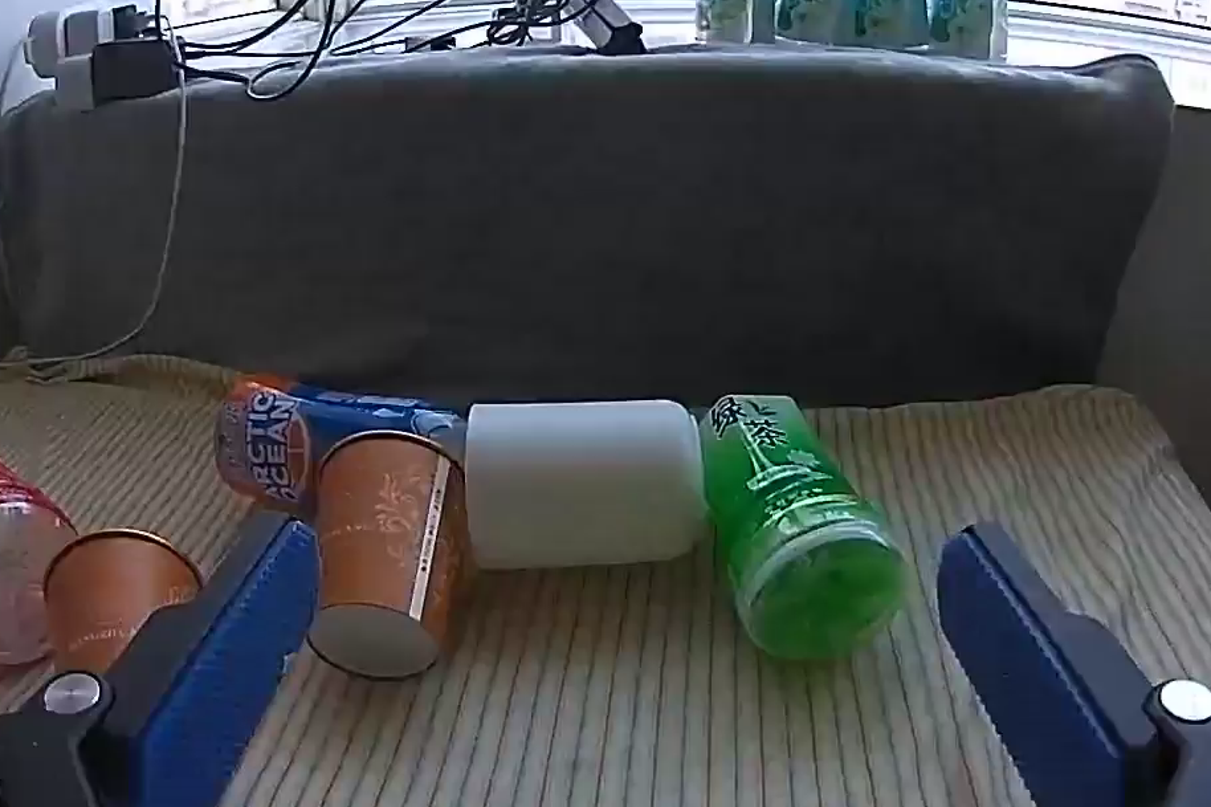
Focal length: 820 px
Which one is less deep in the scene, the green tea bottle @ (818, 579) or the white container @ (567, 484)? the green tea bottle
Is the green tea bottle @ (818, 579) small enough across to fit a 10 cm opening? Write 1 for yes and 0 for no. 1
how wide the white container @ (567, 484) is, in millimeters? roughly 96 mm
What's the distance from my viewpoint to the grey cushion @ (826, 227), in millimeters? roughly 469 mm
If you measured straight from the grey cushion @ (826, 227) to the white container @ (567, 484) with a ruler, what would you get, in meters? roughly 0.235 m
